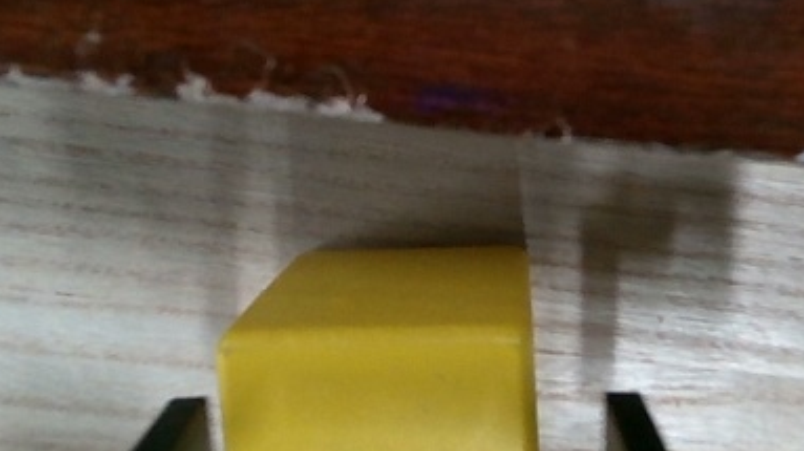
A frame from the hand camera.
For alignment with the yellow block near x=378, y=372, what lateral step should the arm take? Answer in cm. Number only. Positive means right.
-0.2
